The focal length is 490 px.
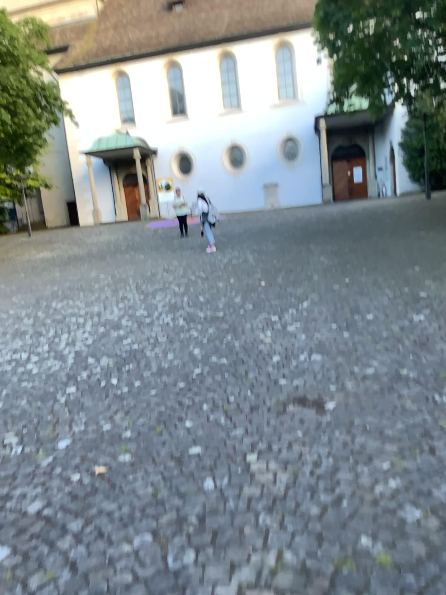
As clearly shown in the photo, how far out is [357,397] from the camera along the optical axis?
3.45m

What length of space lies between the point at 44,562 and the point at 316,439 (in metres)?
1.58

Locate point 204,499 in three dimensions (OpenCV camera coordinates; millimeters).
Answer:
(-85, 1013, 2381)

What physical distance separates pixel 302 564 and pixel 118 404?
228 cm

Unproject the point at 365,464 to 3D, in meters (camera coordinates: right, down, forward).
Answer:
(0.74, 0.90, 2.55)

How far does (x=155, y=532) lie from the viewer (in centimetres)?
216

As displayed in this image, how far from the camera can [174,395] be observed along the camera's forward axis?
3898 millimetres

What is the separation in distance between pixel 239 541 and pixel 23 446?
6.11ft

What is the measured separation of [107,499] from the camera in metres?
2.46

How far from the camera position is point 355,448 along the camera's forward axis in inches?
107

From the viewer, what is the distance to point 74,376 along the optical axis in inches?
184

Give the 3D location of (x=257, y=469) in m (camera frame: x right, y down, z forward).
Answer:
(0.19, 0.95, 2.62)

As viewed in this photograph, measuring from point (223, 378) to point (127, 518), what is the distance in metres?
1.93

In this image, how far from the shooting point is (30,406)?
13.3 ft

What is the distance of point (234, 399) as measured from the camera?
12.0ft

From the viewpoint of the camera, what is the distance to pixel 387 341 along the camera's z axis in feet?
14.8
